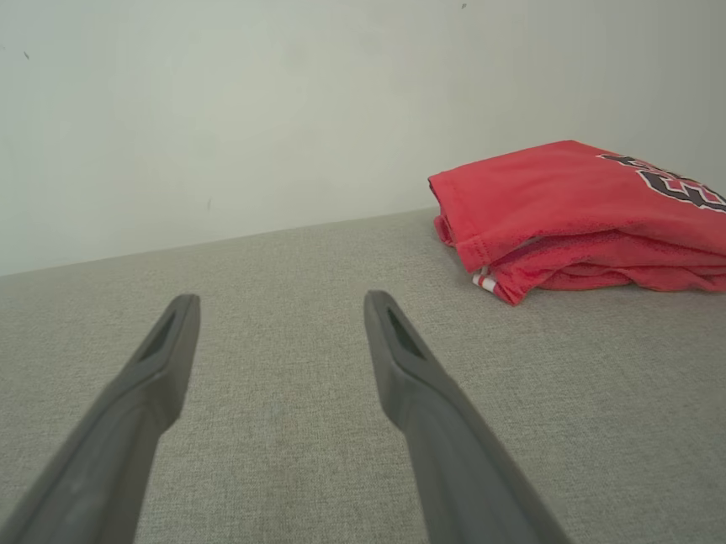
In camera coordinates, the spot at x=343, y=450 has a depth of 20 centimeters.
In camera coordinates, the spot at x=187, y=310 has a depth of 10 centimeters.
In camera coordinates, the spot at x=506, y=186 has a depth of 35 centimeters.
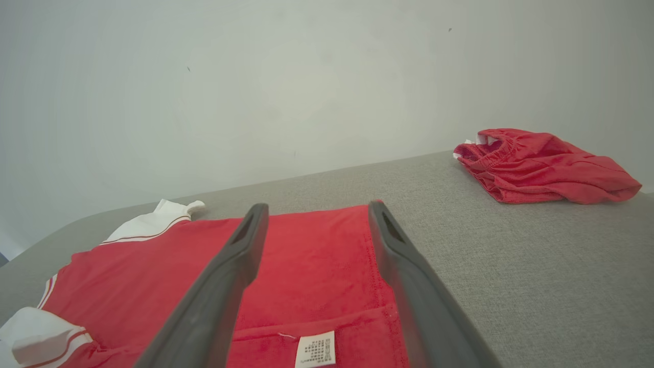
In camera coordinates, the spot at x=361, y=36 has a depth of 52 centimeters.
In camera coordinates, the spot at x=567, y=184 has a depth of 27 centimeters.
In camera coordinates, the spot at x=121, y=313 has a depth of 24 centimeters.
